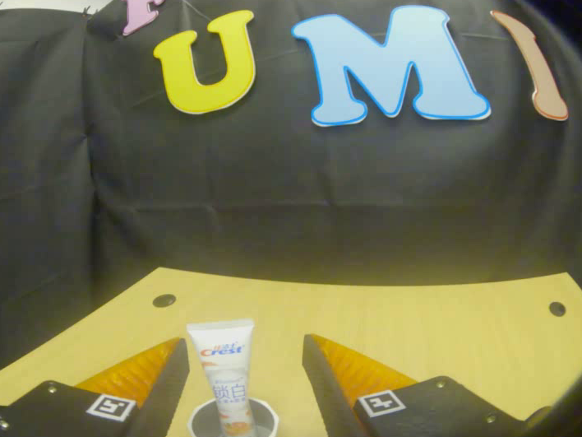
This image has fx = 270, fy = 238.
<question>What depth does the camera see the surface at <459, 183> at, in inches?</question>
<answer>Its depth is about 17.1 inches.</answer>
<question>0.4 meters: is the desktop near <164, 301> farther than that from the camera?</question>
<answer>yes</answer>
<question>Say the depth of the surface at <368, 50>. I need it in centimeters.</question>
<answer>Looks like 41.9 centimeters.</answer>
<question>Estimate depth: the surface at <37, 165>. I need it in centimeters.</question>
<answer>53.3 centimeters.</answer>
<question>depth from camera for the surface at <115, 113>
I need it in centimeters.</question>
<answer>It's roughly 65.4 centimeters from the lens.</answer>
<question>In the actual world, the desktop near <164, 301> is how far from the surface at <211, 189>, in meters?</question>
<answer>They're about 0.330 meters apart.</answer>
